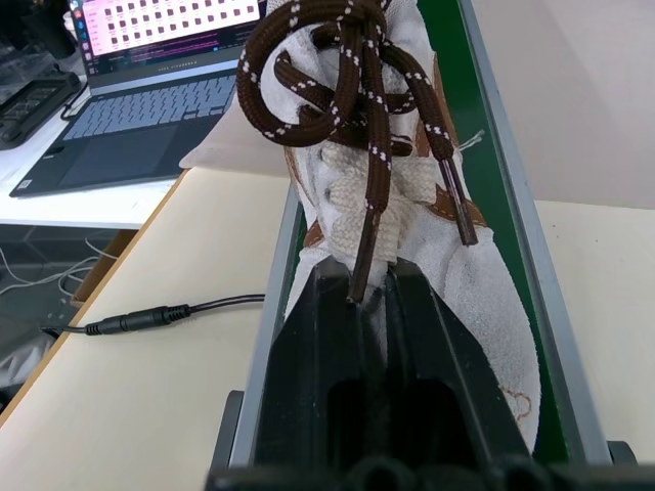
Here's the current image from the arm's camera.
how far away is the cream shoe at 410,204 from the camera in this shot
Maybe 9.9 centimeters.

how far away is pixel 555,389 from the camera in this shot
Maybe 11.0 centimeters.

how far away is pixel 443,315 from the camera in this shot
Maybe 7.3 centimeters.

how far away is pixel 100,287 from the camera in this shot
Maybe 25.6 centimeters.

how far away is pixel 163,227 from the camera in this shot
Maybe 27.5 centimeters.

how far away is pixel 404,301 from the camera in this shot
Maybe 7.5 centimeters.

